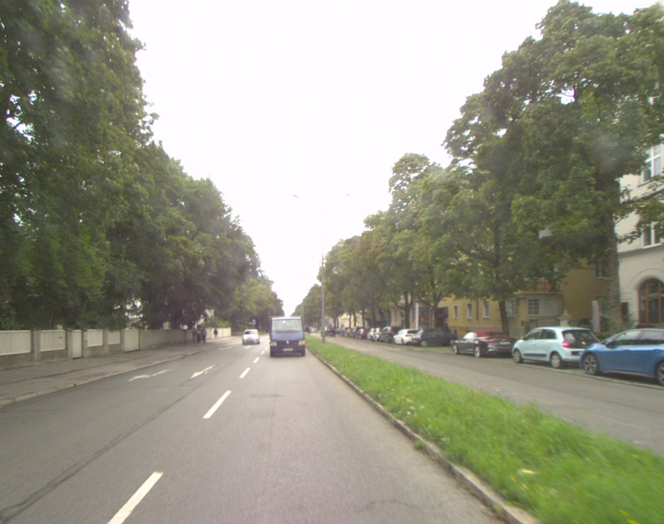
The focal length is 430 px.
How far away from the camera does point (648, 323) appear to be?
2540 cm

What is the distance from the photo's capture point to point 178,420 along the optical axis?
24.0 ft

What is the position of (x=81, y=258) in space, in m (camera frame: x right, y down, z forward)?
(-11.21, -0.21, 17.91)

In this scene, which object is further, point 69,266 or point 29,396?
point 69,266

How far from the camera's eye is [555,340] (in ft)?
55.2

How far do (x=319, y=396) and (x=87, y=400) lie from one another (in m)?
5.79

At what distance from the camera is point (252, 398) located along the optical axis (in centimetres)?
949

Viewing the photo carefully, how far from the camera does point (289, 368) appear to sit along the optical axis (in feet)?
54.6

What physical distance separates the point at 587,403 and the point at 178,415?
28.1 ft

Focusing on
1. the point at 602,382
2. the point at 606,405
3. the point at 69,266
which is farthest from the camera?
the point at 69,266

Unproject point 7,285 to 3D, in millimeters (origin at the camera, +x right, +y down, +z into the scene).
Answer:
(-12423, 810, 14836)

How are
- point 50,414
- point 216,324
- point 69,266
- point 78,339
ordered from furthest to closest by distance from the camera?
point 216,324 > point 78,339 > point 69,266 > point 50,414

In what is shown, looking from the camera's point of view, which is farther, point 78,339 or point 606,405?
point 78,339

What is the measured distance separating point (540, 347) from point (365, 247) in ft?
82.9

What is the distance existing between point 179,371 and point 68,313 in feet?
35.5

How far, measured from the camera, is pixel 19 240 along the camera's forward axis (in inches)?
362

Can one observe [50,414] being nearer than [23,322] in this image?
Yes

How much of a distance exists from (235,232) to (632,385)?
3002 centimetres

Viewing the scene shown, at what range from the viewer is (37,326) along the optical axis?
713 inches

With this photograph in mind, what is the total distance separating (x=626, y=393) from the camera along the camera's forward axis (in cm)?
1154

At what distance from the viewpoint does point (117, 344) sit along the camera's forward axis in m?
24.6

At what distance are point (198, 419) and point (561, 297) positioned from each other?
37150 millimetres

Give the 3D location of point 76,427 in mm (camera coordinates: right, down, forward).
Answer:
(-4566, 2914, 6730)
